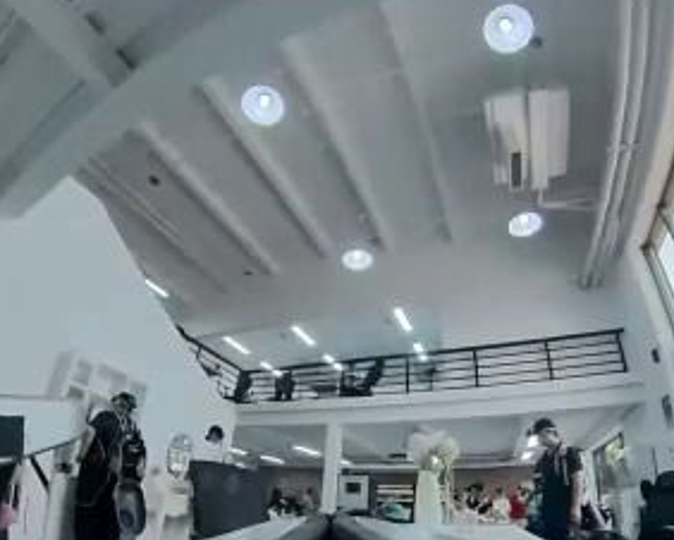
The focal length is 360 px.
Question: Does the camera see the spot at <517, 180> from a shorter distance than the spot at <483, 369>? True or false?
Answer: true

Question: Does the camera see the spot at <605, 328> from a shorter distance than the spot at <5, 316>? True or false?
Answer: false

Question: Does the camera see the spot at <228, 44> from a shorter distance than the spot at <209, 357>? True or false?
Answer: true

